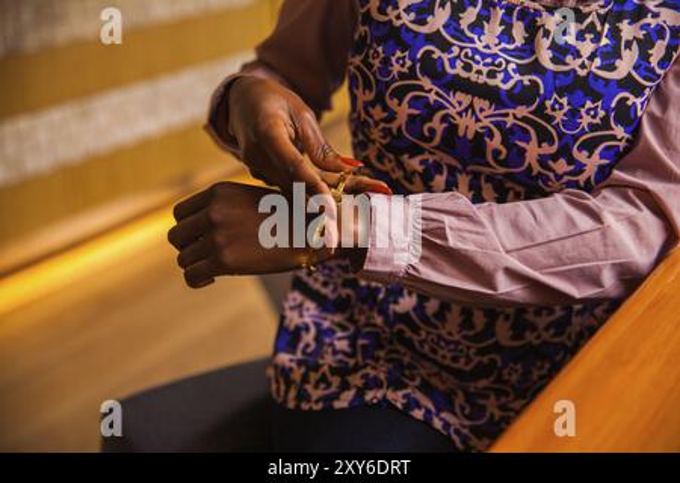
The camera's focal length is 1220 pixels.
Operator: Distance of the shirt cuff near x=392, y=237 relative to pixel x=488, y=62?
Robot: 0.8 feet
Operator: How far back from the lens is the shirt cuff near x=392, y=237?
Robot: 3.9 feet
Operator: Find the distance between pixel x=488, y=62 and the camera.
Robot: 4.3 feet
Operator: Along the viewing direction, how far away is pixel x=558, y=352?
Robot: 4.7 feet
